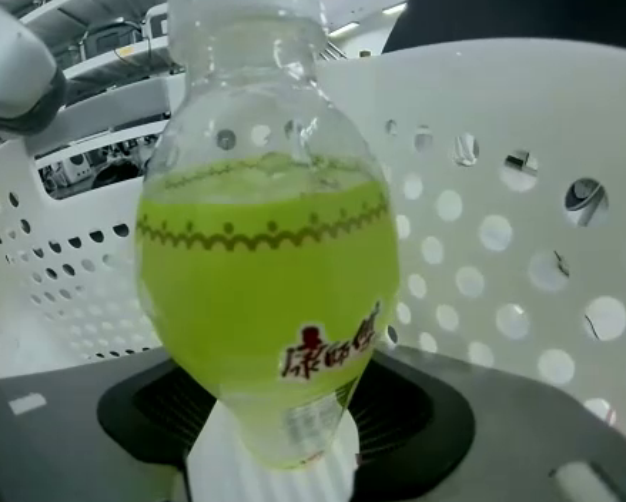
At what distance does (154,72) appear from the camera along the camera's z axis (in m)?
0.902

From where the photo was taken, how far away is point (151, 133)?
81.1cm

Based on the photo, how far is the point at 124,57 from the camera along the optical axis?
52.6 centimetres

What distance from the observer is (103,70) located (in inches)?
21.81

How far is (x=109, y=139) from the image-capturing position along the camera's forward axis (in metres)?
0.720
